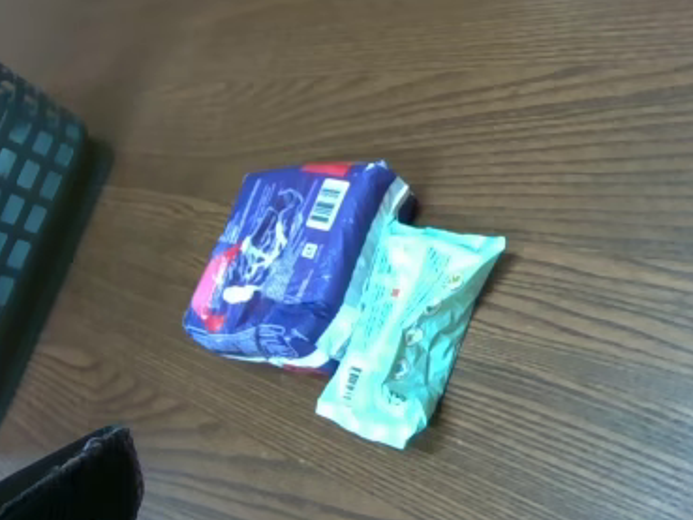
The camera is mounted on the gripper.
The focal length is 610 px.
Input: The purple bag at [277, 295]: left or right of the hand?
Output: Left
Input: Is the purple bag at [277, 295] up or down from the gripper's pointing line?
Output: Down
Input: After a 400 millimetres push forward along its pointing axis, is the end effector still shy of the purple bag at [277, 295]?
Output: No
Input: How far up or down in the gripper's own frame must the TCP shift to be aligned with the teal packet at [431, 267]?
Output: Down by 8.6 centimetres
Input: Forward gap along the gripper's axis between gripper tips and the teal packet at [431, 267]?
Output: Roughly 23.1 centimetres
